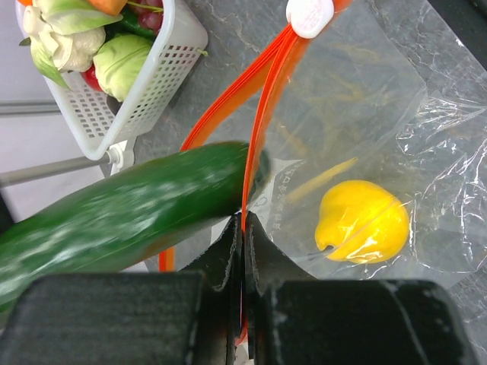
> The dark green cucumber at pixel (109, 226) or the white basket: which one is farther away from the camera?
the white basket
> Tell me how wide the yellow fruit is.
approx. 8 centimeters
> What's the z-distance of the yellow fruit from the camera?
approx. 25 centimeters
